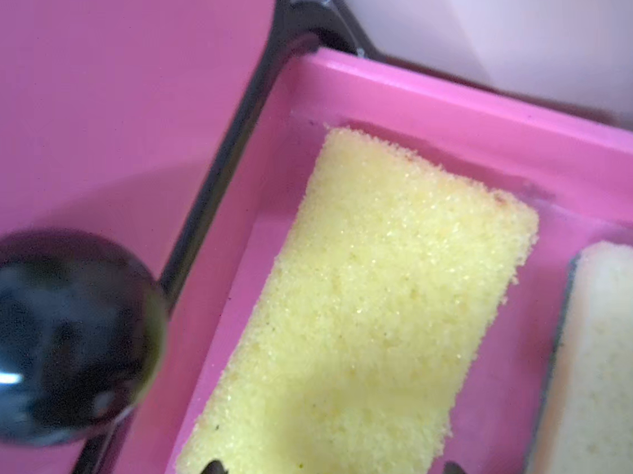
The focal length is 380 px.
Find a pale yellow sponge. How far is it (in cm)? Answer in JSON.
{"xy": [324, 424], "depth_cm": 11.3}
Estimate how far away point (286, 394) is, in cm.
11.4
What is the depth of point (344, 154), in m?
0.121
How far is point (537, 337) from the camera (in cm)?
12.4
